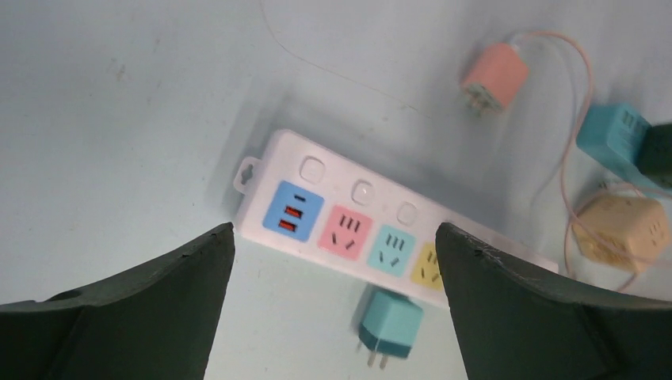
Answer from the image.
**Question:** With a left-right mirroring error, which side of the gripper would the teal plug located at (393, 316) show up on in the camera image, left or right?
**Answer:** left

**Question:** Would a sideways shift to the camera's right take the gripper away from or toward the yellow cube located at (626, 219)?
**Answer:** toward

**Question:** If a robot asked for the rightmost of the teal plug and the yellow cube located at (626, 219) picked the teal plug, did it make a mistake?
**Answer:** yes

